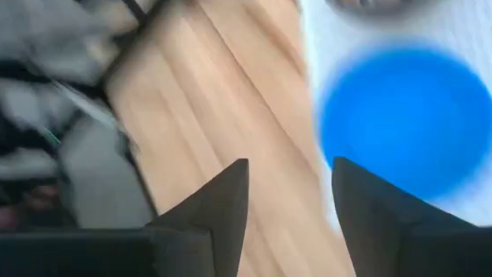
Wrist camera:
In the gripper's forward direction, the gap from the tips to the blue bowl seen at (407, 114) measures 4 inches.
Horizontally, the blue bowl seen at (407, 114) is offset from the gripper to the right.
